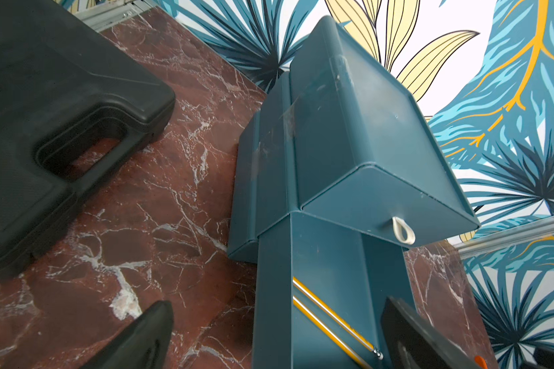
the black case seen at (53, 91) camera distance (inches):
8.0
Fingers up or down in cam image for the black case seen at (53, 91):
up
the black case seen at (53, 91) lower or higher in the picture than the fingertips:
higher
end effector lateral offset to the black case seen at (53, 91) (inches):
left: 8.1
